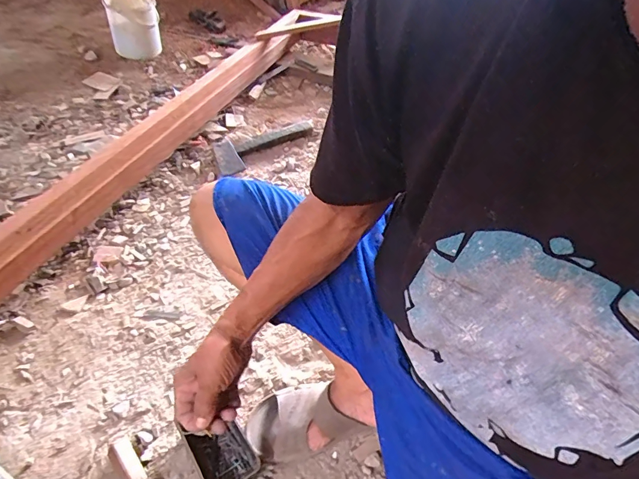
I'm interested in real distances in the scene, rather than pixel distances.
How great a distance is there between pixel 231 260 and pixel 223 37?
1.512 meters

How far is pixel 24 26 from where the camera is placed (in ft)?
5.754

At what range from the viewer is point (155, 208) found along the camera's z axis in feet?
3.451

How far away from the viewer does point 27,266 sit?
861 mm

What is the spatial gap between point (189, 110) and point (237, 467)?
948 mm

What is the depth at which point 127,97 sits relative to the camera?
56.68 inches

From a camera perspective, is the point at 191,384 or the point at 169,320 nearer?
the point at 191,384

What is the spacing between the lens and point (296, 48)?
1.594 metres

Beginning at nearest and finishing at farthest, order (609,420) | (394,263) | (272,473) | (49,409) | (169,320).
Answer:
(609,420)
(394,263)
(272,473)
(49,409)
(169,320)

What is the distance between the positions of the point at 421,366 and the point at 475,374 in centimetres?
5.5

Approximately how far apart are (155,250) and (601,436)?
903mm

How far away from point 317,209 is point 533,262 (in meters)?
0.268

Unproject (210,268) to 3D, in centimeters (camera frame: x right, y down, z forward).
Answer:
(-24.8, 6.5, 91.7)

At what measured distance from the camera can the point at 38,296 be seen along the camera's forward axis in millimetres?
862

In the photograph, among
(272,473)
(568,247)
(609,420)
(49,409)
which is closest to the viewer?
(568,247)

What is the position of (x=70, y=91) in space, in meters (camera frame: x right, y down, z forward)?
(-0.912, -0.542, 1.472)

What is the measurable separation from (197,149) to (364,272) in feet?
2.880

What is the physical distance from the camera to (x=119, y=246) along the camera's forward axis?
95.5 cm

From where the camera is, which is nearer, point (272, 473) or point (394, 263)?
point (394, 263)

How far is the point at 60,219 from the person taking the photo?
86.7 cm

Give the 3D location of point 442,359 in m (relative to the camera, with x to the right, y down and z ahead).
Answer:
(0.111, 0.108, 0.361)

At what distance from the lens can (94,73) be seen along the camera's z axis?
5.127 feet

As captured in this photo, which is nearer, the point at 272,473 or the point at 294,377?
the point at 272,473
